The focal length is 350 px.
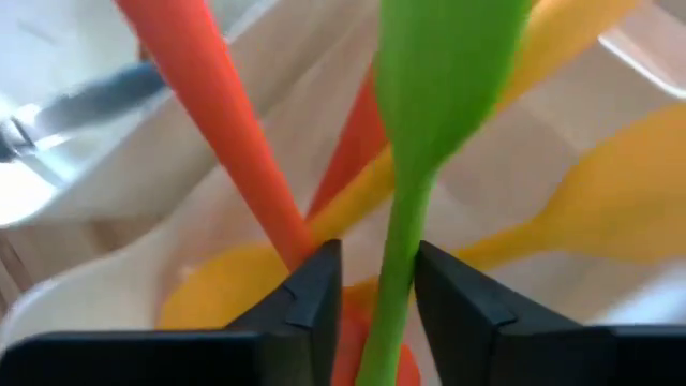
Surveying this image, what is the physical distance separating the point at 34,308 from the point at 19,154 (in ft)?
0.24

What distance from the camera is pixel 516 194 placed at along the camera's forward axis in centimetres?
15.5

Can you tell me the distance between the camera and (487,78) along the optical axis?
0.241 feet

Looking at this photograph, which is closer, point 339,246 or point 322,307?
point 322,307

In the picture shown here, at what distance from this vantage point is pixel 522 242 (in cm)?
10.3

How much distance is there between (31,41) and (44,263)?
0.12m

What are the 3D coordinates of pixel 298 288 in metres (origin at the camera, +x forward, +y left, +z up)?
(0.072, 0.011, -0.020)

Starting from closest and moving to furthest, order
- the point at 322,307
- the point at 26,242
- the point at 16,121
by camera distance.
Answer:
the point at 322,307 < the point at 16,121 < the point at 26,242

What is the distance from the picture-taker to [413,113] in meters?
0.08

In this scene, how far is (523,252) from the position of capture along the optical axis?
0.340ft

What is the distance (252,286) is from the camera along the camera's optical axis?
10.9 centimetres

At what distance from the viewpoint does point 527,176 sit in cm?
15.5

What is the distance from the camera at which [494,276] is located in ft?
0.49

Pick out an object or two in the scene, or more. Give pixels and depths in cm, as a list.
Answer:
- green spatula (429, 139): 8.2 cm

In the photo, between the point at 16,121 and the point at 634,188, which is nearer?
the point at 634,188

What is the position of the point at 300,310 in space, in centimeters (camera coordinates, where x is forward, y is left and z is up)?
(6.3, 0.9, -2.1)
